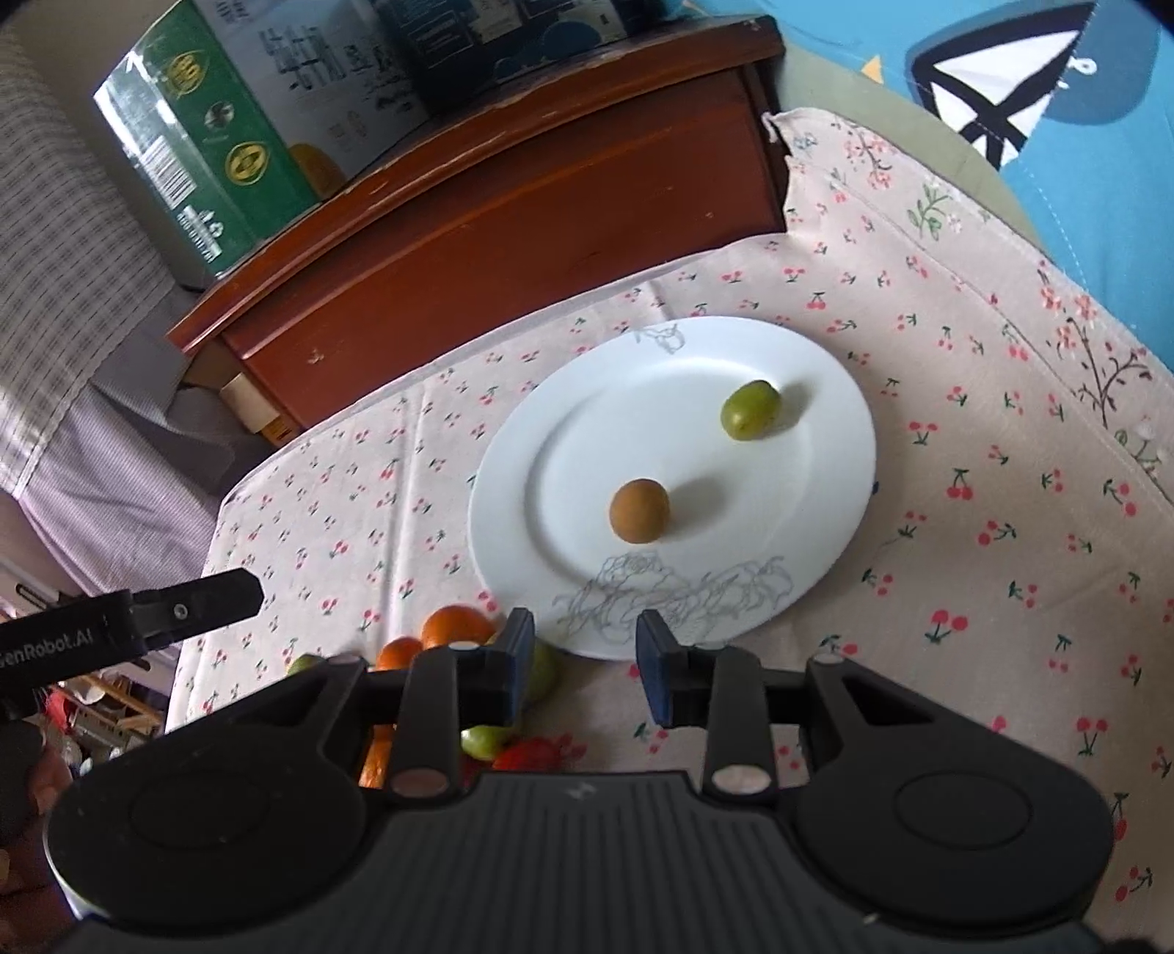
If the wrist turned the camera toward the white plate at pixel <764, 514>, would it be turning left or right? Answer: right
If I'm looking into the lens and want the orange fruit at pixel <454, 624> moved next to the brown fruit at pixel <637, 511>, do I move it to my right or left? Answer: left
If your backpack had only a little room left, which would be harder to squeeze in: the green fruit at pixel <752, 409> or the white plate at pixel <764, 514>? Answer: the white plate
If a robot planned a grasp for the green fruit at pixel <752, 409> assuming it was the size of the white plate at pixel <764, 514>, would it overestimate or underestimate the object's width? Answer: overestimate
